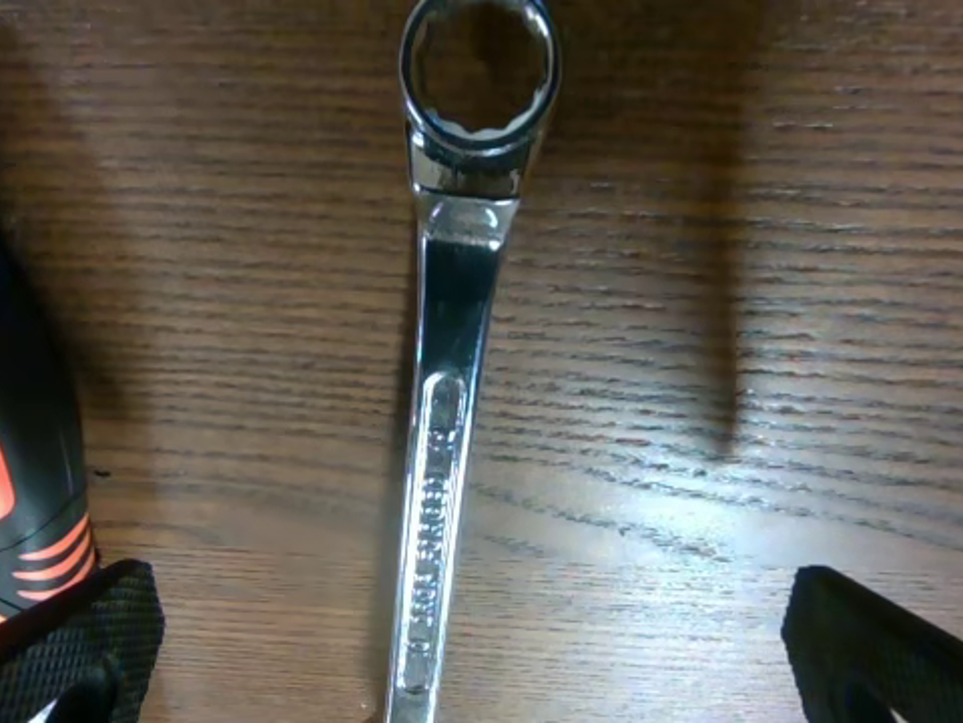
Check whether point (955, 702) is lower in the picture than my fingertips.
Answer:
Yes.
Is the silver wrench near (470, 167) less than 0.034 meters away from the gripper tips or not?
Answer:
No.
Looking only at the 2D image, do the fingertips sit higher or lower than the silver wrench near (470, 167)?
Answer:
Lower.
